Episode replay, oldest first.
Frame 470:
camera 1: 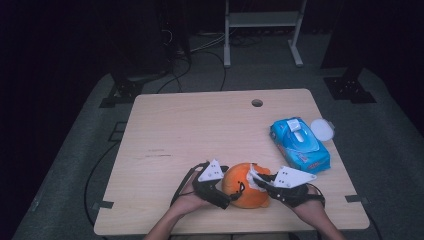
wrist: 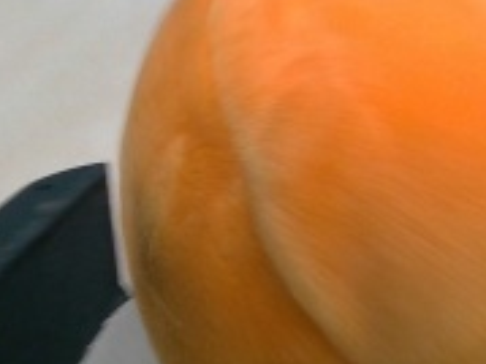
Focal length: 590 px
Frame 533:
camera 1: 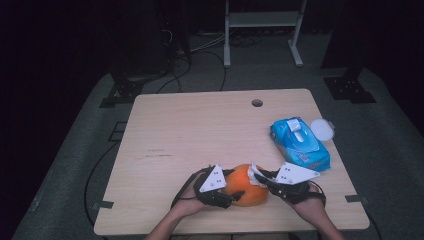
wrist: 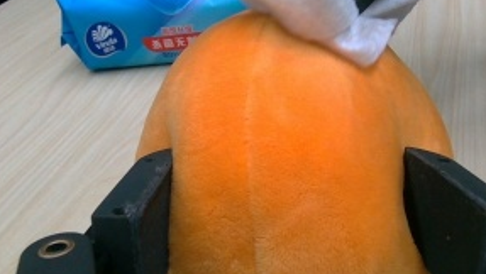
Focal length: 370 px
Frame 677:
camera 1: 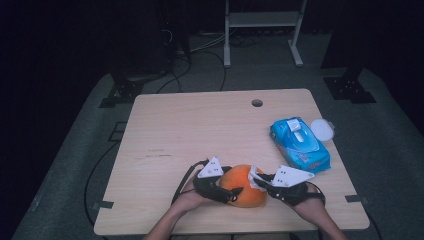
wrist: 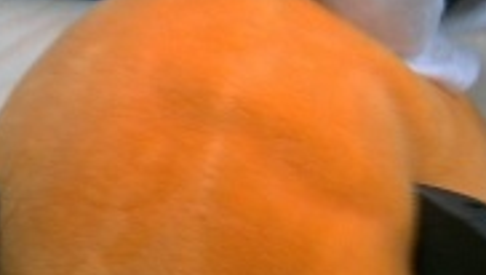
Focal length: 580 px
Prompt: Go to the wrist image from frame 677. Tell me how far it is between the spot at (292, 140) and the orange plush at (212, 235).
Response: 2.2 cm.

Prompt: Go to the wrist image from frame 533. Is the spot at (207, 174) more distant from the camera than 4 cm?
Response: Yes.

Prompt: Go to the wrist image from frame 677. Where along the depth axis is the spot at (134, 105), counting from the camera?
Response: 8.3 cm.

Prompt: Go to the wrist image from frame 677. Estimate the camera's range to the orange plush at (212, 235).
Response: 7.4 cm.

